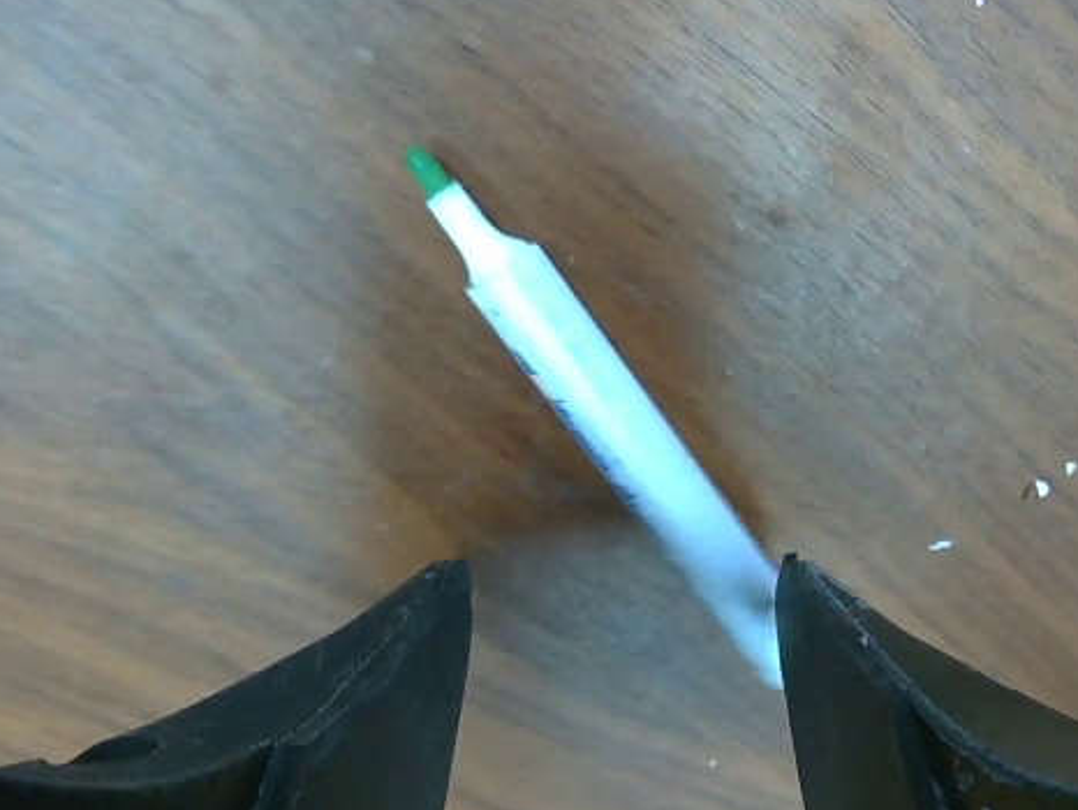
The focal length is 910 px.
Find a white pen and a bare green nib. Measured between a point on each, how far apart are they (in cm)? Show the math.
White pen: pixel (521, 292), depth ≈ 13.6 cm
Bare green nib: pixel (433, 177), depth ≈ 12.9 cm
Gap across the image ≈ 1.9 cm
Depth gap = 13.6 − 12.9 = 0.7 cm
Total distance = √(gap across the image² + depth gap²) = √(1.9² + 0.7²) = 2.0 cm
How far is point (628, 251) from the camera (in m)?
0.137
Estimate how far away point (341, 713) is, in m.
0.083
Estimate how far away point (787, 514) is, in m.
0.158
